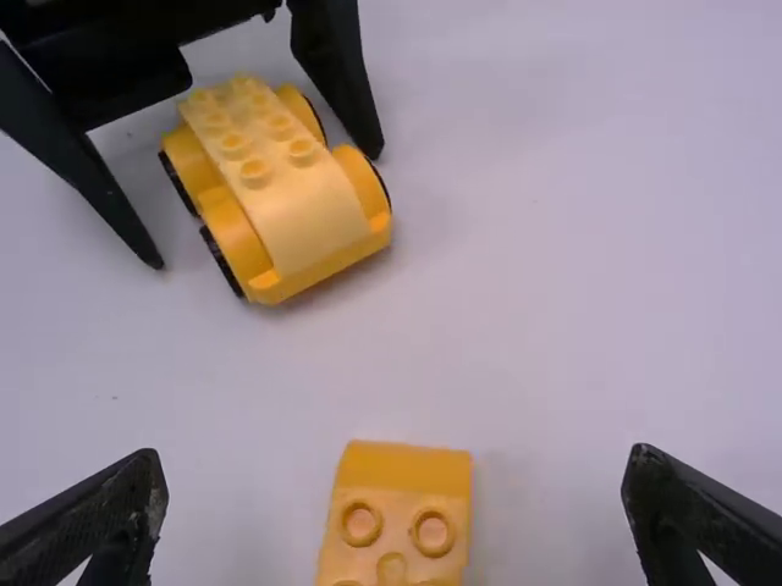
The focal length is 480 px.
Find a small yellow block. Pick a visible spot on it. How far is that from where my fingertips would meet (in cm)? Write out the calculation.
Where the fingertips would meet: at (396, 474), depth ≈ 9.5 cm
Small yellow block: at (397, 490), depth ≈ 10.9 cm
Ahead = object depth - fingertip depth = 10.9 - 9.5 = 1.4 cm
Right of the fingertips ≈ 0.0 cm
Down from the fingertips ≈ 0.9 cm
Distance = sqrt(ahead^2 + right^2 + down^2) = sqrt(1.4^2 + 0.0^2 + 0.9^2) = 1.7 cm
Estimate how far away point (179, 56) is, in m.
0.200
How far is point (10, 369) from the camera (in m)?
0.159
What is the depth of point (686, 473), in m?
0.077
